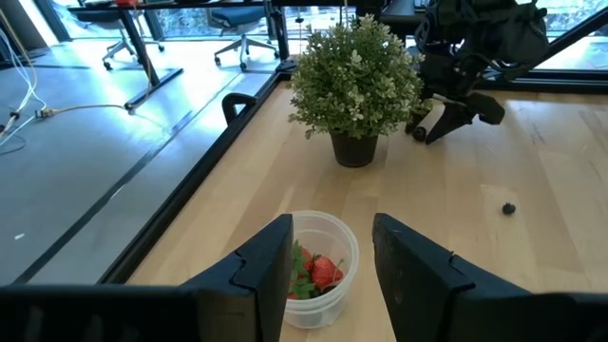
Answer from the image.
### How far and in which direction is the small dark berry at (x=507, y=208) from the gripper's fingertips? Give it as x, y, z in cm using camera axes x right, y down, z forward.
(25.8, 2.7, 29.7)

### In the camera frame (x right, y down, z forward), what are the coordinates of the bushy potted plant if the origin is placed at the point where the gripper's fingertips meet? Use cm.
(4.9, -12.7, 26.1)

